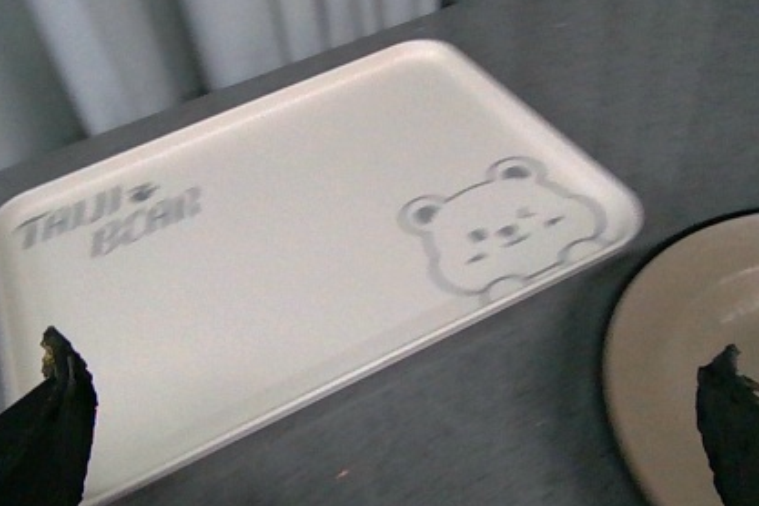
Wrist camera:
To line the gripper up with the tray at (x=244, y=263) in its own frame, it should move 0.059 metres to the left and 0.183 metres down.
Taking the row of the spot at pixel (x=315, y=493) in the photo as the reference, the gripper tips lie above it.
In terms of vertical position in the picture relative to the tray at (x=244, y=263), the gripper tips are further down.
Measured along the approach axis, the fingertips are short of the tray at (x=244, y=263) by 0.325 metres.
